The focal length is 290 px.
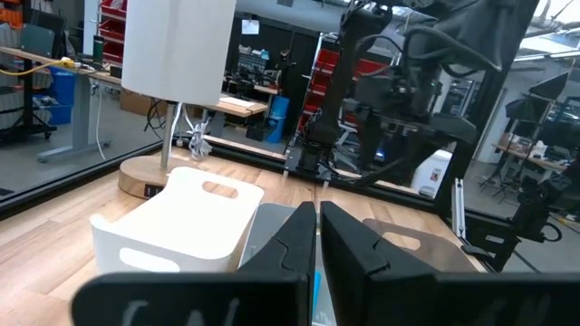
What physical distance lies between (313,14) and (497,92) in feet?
11.131

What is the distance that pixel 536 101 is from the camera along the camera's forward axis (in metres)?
3.132

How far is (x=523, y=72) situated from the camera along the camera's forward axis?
12.476 ft

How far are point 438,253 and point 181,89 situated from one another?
17.58 inches

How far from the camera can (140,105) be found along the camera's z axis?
3.519 metres

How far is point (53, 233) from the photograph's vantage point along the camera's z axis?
13.80 inches

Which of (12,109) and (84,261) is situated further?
(12,109)

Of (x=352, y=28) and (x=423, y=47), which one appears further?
(x=352, y=28)

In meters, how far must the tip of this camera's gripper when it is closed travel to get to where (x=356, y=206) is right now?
0.590

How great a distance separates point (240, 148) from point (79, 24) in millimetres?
4103

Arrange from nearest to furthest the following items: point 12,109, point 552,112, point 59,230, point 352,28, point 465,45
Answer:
1. point 465,45
2. point 59,230
3. point 352,28
4. point 12,109
5. point 552,112

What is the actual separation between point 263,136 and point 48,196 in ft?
10.269

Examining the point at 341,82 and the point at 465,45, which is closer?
the point at 465,45

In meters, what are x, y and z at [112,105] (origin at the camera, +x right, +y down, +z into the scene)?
(-2.187, -0.734, 3.540)

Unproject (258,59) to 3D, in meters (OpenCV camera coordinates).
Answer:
(-0.399, -1.258, 3.458)

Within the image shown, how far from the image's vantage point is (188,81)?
0.439 m

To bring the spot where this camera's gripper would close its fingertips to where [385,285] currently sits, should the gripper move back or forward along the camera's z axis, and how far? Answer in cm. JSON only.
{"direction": "back", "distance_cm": 5.6}

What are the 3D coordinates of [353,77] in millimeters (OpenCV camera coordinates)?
(135, -195, 646)

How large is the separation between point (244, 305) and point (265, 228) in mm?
349

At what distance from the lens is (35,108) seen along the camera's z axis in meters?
2.273

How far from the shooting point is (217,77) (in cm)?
48.7

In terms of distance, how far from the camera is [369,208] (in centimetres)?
69.1

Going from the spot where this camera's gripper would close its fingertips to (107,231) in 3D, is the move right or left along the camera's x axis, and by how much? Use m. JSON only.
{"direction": "left", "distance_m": 0.173}

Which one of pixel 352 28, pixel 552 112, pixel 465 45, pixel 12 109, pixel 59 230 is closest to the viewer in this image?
pixel 465 45

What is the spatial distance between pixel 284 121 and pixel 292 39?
0.966 metres

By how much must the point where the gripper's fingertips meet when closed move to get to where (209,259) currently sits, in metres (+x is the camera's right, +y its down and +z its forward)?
(-0.083, 0.064, 0.149)

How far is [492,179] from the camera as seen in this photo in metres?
3.293
